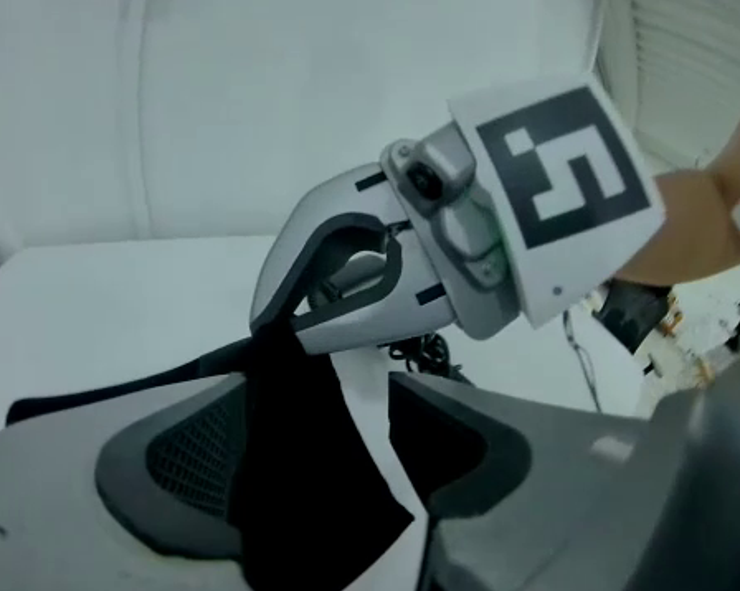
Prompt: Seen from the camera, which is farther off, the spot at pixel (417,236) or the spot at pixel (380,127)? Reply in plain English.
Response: The spot at pixel (380,127) is further.

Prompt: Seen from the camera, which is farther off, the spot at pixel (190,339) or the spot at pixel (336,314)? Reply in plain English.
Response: The spot at pixel (190,339) is further.

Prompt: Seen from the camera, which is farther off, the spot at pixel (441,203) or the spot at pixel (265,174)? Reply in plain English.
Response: The spot at pixel (265,174) is further.

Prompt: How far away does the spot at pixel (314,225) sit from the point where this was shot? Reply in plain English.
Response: The depth is 12.6cm.

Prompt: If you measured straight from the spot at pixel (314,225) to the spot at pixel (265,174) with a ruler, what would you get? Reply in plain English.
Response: Best guess: 41.9cm.

